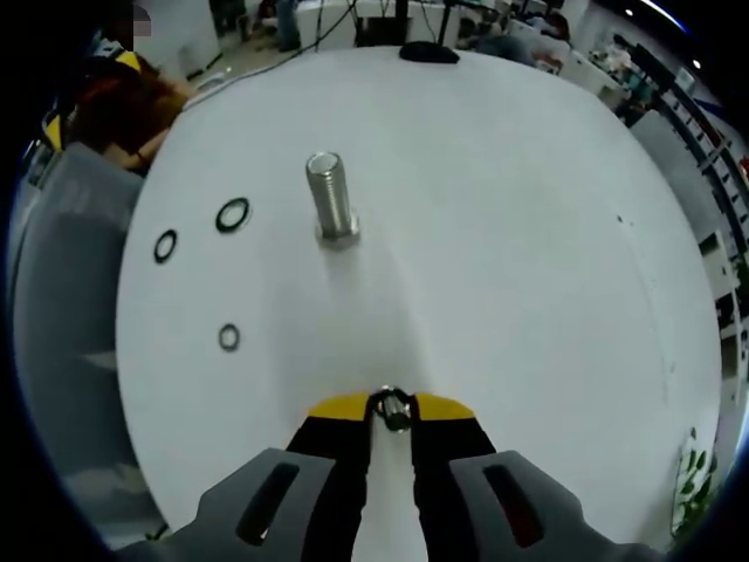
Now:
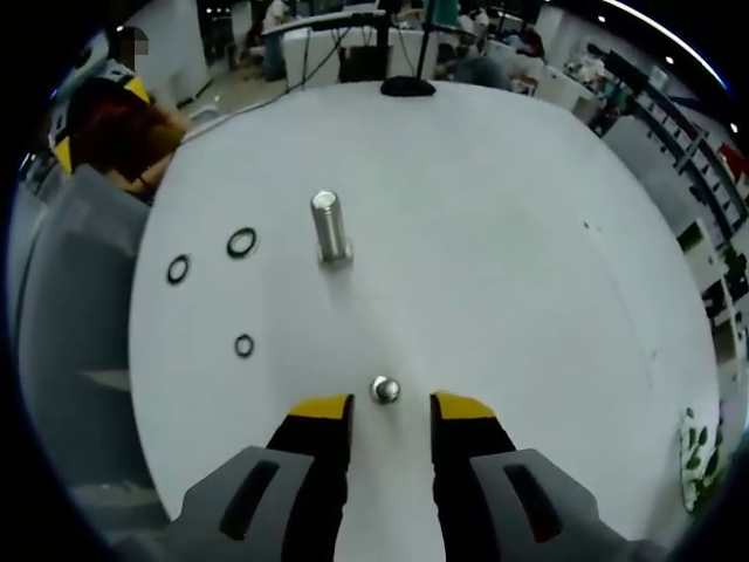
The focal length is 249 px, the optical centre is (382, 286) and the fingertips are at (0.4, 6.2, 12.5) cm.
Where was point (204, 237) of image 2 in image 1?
[195, 209]
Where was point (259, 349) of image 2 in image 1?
[246, 342]
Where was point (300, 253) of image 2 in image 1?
[297, 228]
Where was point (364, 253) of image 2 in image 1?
[374, 230]
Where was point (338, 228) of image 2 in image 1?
[342, 199]
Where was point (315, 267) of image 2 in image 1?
[314, 245]
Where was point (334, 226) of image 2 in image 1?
[336, 196]
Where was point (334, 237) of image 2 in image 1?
[336, 208]
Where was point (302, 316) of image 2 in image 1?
[297, 304]
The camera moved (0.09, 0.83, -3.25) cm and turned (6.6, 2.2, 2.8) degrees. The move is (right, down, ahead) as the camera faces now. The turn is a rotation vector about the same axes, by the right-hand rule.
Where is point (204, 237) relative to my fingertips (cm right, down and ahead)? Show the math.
In image 1: (195, 209)
Lens distortion: too large to triangulate
Depth ≈ 21.1 cm
Right of the camera ≈ -18.9 cm
Down from the camera ≈ -5.2 cm
From the fingertips = (right, down, depth) - fingertips = (-18.9, -5.2, 21.1) - (0.4, 6.2, 12.5) = (-19.3, -11.4, 8.6) cm
If I closed now, would that point be between the fingertips? no
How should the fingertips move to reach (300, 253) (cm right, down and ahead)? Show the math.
In image 1: (297, 228)
Lens distortion: small
With the camera's turn undone = (297, 228) rotated by (-6.6, -2.2, -2.8) degrees = (286, 261)
Disparity in x = 286 - 300 = -14 px
Pixels from centre = 286 - 382 = -96 px
Depth = (focal length × move right - pixels from centre × move ahead) / disparity = (249 × 0.09 - (-96) × (-3.25)) / (-14) = (22.41 - 312) / (-14) = -289.59 / (-14) = 20.7 cm
Right of the camera ≈ -7.2 cm
Down from the camera ≈ -2.9 cm
From the fingertips = (right, down, depth) - fingertips = (-7.2, -2.9, 20.7) - (0.4, 6.2, 12.5) = (-7.6, -9.1, 8.2) cm
If I closed now, would that point be between the fingertips? no
